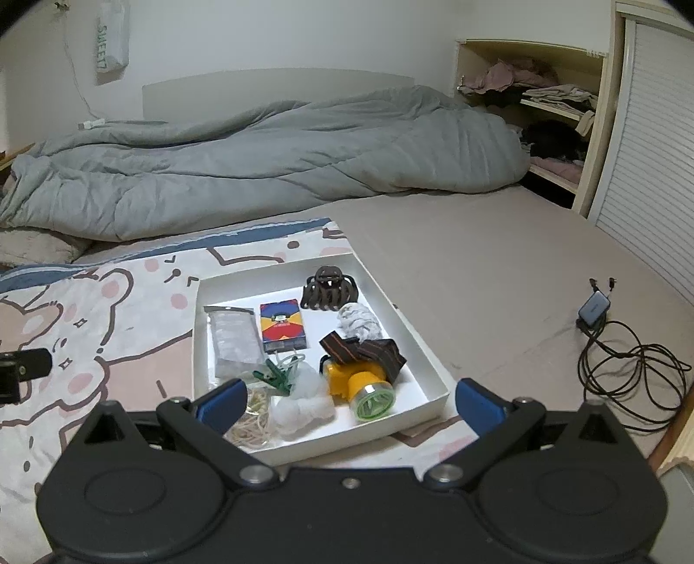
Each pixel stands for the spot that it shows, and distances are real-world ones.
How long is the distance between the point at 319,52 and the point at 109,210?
3.281ft

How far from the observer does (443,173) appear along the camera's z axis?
941mm

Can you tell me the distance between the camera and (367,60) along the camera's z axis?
110.7cm

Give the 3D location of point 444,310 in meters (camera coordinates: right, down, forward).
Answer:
(0.155, 0.016, 0.540)

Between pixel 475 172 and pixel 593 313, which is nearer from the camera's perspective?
pixel 593 313

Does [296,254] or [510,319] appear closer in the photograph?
[510,319]

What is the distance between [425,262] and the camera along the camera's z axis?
2.150 ft

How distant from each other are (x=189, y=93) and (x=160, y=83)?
13.9 centimetres

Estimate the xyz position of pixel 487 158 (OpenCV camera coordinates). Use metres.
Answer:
(0.470, -0.504, 0.988)

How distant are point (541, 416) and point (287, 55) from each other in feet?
4.60

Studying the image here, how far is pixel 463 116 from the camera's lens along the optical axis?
3.503 feet

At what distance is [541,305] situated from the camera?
56.0 cm

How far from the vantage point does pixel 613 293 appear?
0.61 metres

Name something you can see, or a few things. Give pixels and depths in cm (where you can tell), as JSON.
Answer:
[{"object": "white tray", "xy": [427, 367], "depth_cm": 37.4}, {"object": "green clip", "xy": [276, 375], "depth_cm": 36.8}, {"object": "clear plastic packet", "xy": [234, 339]}, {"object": "grey scrunchie", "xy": [360, 323], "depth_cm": 42.6}, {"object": "coiled black cable", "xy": [625, 360]}, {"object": "colourful card box", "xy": [283, 326], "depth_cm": 44.4}]

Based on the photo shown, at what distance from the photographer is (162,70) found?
2.741ft

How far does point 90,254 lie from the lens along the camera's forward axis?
0.66 m

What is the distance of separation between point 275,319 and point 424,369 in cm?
22.2

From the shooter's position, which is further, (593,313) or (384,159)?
(384,159)
